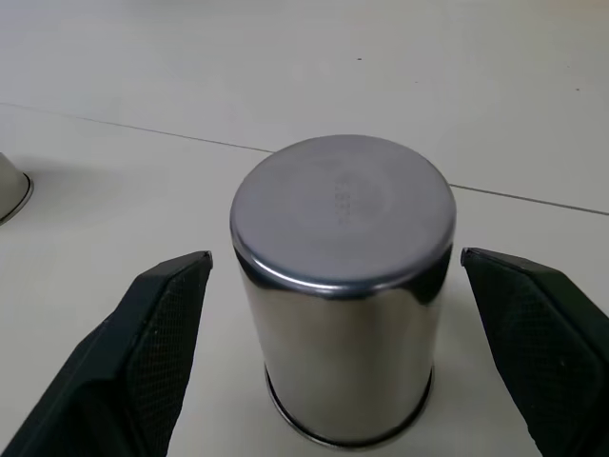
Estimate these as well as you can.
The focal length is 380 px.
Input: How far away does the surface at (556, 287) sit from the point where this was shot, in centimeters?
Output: 6.9
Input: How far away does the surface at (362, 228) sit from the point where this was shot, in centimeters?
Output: 8.0
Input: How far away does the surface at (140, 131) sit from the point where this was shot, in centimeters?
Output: 26.0
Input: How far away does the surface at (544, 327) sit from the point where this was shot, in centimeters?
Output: 6.7
